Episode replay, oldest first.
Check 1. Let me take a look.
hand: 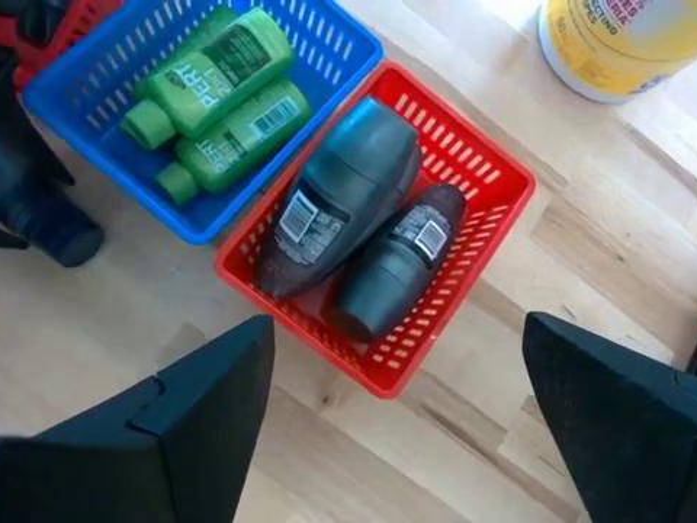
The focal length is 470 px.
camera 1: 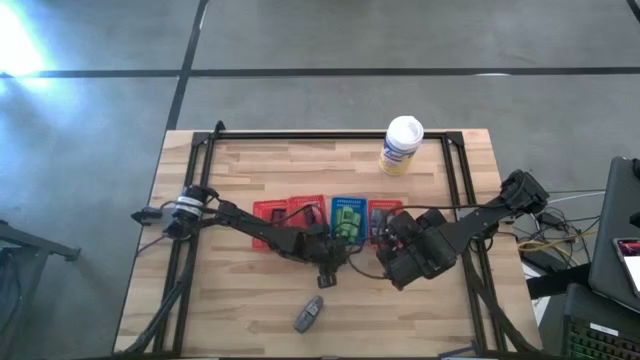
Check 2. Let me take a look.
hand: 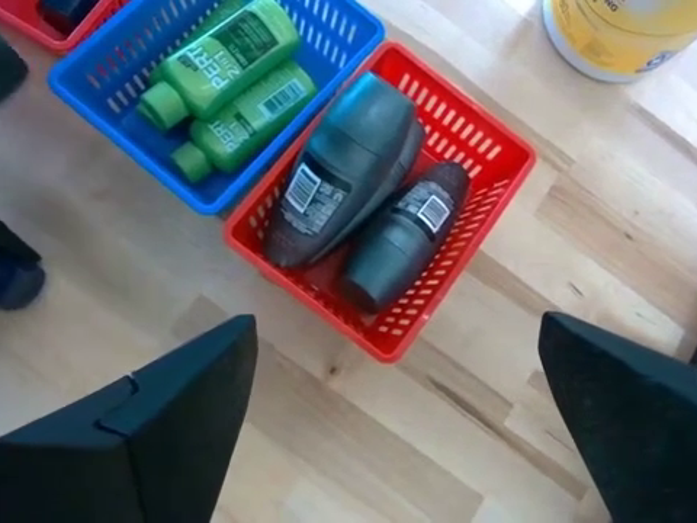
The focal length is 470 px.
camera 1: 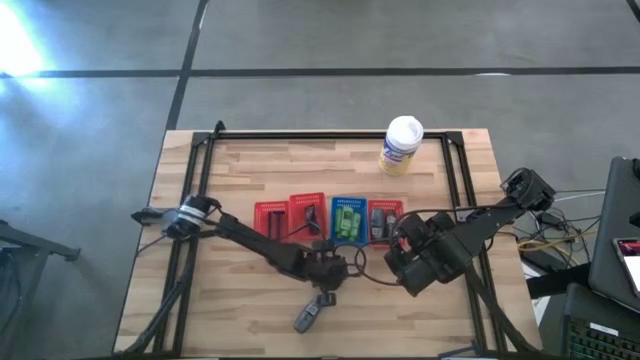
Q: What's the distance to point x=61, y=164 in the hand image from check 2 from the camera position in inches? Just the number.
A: 11.7
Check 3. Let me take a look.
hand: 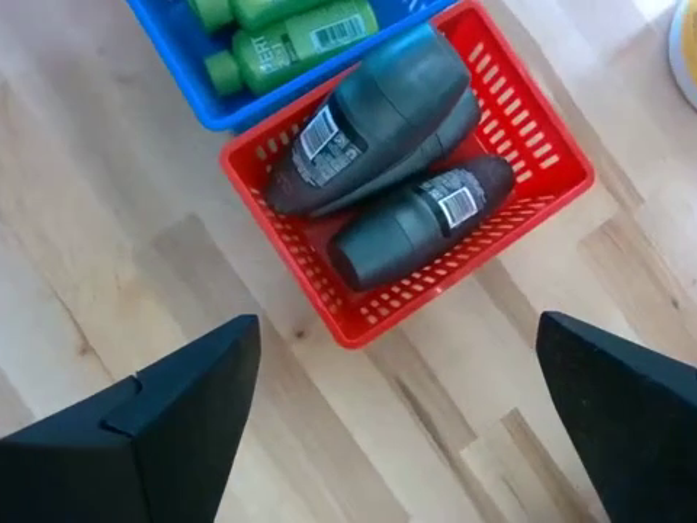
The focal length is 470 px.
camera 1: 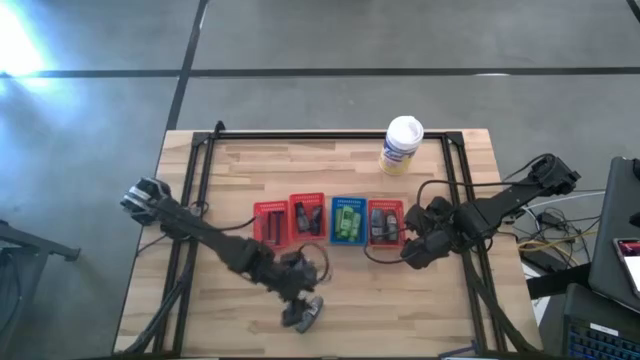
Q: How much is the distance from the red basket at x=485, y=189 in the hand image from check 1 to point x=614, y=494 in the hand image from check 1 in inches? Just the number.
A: 9.4
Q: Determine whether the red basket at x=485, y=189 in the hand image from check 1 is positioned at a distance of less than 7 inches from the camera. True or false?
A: false
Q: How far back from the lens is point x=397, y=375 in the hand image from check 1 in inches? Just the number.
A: 9.6
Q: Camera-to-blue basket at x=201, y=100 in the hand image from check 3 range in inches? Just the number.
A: 9.0
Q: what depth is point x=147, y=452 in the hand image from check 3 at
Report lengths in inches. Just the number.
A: 2.4
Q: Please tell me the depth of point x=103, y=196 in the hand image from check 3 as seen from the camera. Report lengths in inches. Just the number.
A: 10.8
